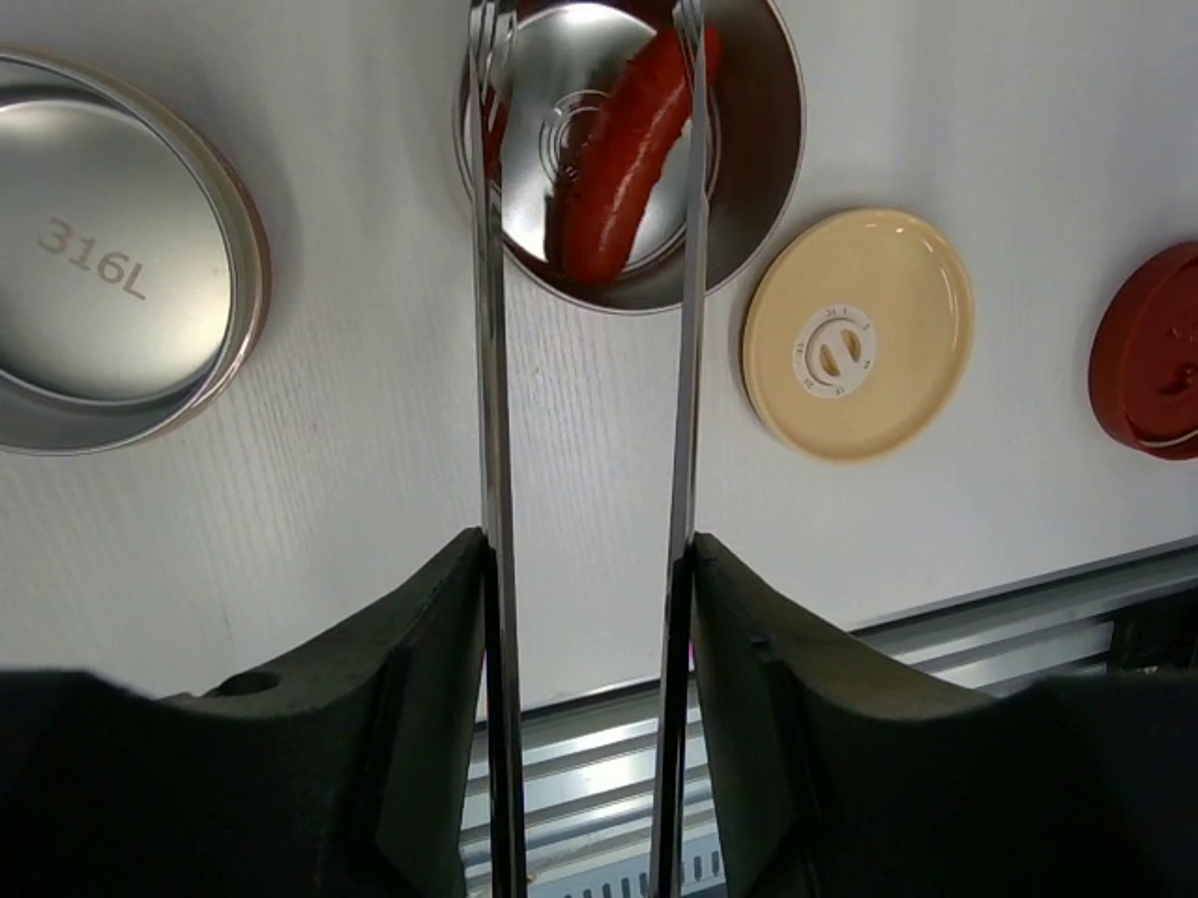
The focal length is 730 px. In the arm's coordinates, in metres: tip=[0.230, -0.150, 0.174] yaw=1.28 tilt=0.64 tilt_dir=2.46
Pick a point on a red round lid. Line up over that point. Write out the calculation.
Red round lid: pixel (1146, 345)
Going straight down, the gripper lands at: (488, 394)
Offset right in the picture ~ 0.341 m
Offset up in the picture ~ 0.015 m
Picture right, in the arm's axes = (cos(yaw), sin(yaw)) = (cos(1.28), sin(1.28)) = (0.287, 0.958)
Picture up, in the arm's axes = (-sin(yaw), cos(yaw)) = (-0.958, 0.287)
Move = offset right * picture right + offset up * picture up = 0.341 * (0.287, 0.958) + 0.015 * (-0.958, 0.287) = (0.083, 0.331) m
Goal = tip + move = (0.230, -0.150) + (0.083, 0.331) = (0.313, 0.181) m
Distance to move = sqrt(0.083**2 + 0.331**2) = 0.341 m
Lined up before moving (within 0.02 m)? 0.341 >= 0.02, so no
